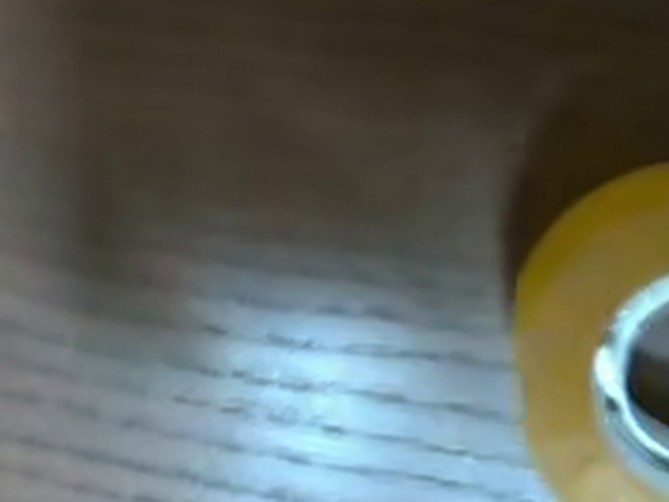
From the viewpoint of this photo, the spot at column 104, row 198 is 0.138 m away.
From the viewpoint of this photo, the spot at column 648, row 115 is 0.127 m away.
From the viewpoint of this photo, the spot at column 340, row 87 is 0.130 m away.
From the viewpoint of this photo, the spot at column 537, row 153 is 0.130 m away.
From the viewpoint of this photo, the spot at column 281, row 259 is 0.137 m away.
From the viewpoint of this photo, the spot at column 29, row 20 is 0.133 m away.
